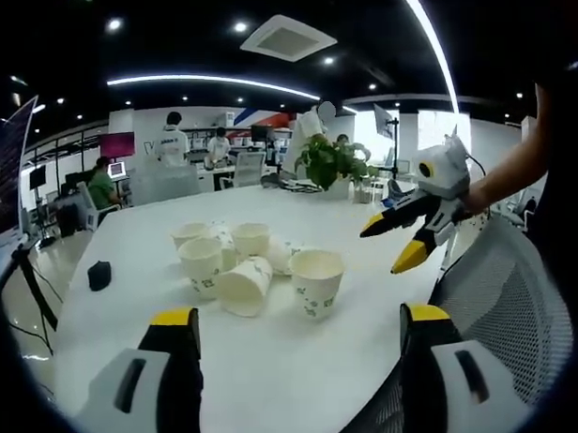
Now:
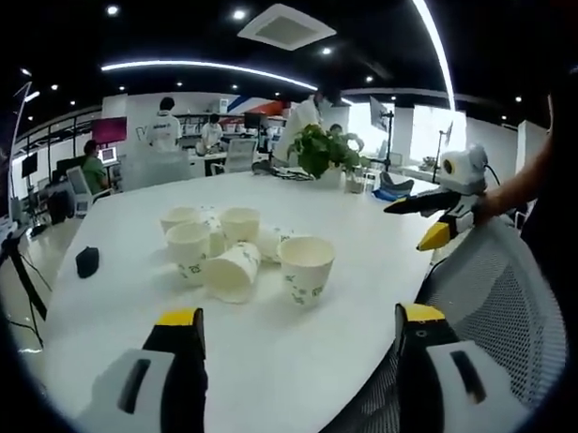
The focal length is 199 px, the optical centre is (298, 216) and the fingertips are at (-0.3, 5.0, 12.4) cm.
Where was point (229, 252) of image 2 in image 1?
[241, 266]
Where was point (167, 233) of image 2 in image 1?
[179, 249]
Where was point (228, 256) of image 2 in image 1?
[240, 270]
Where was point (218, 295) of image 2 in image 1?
[231, 309]
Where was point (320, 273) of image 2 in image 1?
[330, 285]
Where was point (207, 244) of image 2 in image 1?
[220, 259]
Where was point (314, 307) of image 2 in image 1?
[326, 319]
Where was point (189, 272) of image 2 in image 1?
[201, 286]
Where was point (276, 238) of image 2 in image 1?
[287, 252]
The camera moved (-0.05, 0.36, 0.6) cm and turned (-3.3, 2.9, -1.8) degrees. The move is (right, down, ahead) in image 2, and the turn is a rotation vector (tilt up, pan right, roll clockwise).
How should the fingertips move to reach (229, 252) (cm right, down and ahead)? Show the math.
Match in image 1: (241, 266)
Lens distortion: small
With the camera's turn undone = (241, 266) rotated by (3.3, -2.9, 1.8) degrees = (229, 253)
Parallax in y = 253 − 252 = 1 px, too small to triangulate
Depth by eye ≈ 25.6 cm
Right of the camera ≈ -9.3 cm
Down from the camera ≈ 5.0 cm
From the fingertips = (right, down, depth) − fingertips = (-9.3, 5.0, 25.6) − (-0.3, 5.0, 12.4) = (-9.0, 0.0, 13.2) cm
Would the fingertips close on that exact spot? no
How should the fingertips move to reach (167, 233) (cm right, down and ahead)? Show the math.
Match in image 1: (179, 249)
Lens distortion: too large to triangulate
Depth by eye ≈ 25.1 cm
Right of the camera ≈ -19.7 cm
Down from the camera ≈ 2.7 cm
From the fingertips = (right, down, depth) − fingertips = (-19.7, 2.7, 25.1) − (-0.3, 5.0, 12.4) = (-19.4, -2.3, 12.7) cm
Would the fingertips close on that exact spot? no
